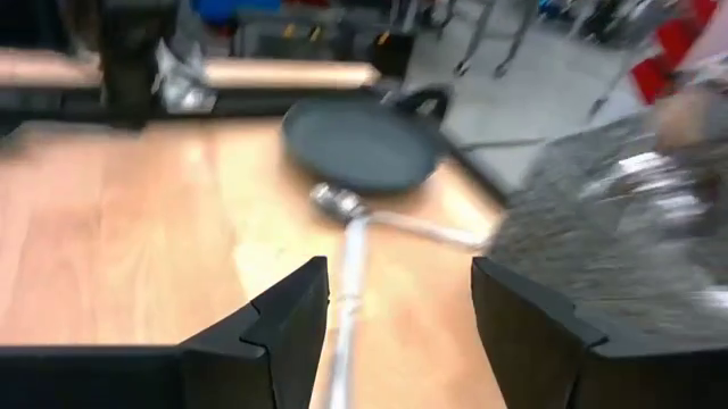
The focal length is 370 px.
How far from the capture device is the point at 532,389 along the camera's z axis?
73 millimetres

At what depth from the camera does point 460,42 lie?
428.5 centimetres

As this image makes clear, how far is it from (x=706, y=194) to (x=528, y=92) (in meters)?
3.55

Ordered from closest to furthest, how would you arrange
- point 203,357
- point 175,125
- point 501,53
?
point 203,357 < point 175,125 < point 501,53

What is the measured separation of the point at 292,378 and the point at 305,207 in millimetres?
305

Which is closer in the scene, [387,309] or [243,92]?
[387,309]

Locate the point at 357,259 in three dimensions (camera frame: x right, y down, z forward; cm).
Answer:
(-0.8, 4.8, 33.1)

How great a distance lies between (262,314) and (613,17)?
694.7 cm

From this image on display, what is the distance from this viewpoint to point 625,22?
5249 millimetres

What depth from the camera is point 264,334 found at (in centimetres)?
6.0

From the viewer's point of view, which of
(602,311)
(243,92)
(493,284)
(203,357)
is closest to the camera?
(203,357)

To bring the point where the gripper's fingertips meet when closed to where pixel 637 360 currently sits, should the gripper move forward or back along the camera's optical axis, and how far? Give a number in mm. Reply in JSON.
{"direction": "back", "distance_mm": 59}

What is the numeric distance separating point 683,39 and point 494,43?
173.9cm

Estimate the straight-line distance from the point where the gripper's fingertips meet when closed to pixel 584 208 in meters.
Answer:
0.19

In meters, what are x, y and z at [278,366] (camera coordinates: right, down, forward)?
(-0.015, 0.027, 0.061)

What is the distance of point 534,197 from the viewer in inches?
11.08

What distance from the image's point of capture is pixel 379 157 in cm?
45.2

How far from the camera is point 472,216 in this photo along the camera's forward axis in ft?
1.37

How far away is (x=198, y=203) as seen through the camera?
1.122ft

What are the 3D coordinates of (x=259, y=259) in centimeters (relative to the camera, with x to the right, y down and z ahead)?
(-8.9, 4.5, 30.8)

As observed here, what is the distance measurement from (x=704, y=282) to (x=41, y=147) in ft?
1.79

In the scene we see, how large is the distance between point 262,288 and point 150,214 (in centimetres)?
12.6

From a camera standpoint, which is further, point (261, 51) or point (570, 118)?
point (570, 118)

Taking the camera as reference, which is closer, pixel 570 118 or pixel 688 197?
pixel 688 197

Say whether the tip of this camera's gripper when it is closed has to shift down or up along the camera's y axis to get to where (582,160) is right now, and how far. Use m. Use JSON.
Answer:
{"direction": "up", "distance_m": 0.053}

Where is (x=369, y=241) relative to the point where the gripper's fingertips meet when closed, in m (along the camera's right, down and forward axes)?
(-0.008, 0.015, 0.243)

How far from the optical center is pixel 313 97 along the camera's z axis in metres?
0.54
